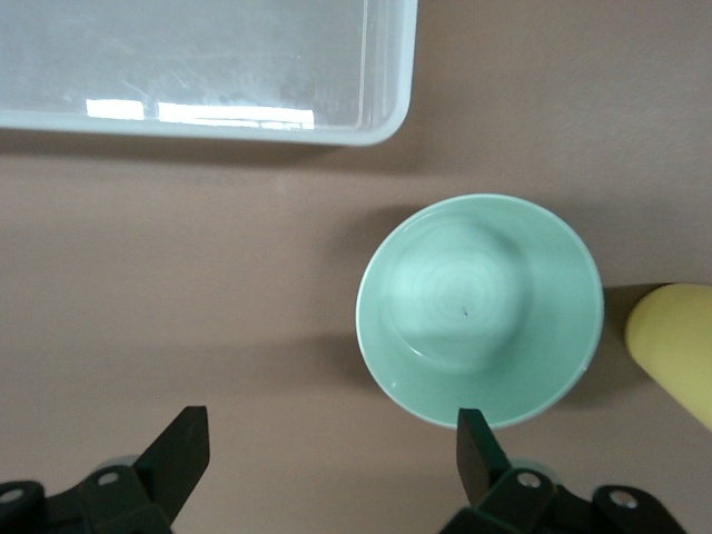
**Across and up/down, how far is the cup at (672, 339) from where the TCP is pointing? In inches, please. A rough figure will do. Tell me briefly.**
Move 6 inches to the right and 1 inch up to align with the cup at (672, 339).

**My fingers vs the bowl at (478, 306): how far apart, left to right? In inches, please. A rough figure will do. Tell me briefly.**
Looks like 3 inches to the right.

**Would the gripper still be short of the bowl at (478, 306) after advancing 2 inches in the direction it points? Reply YES or NO.**
YES.

**How far does the arm still need to advance before the fingertips are even with the cup at (672, 339)? In inches, please. A rough figure will do. Tell me briefly.**
Still 2 inches.

**In the gripper's camera frame: up or down to point at the bowl at (478, 306)? Tell me briefly.**
It has to go up to point at the bowl at (478, 306).

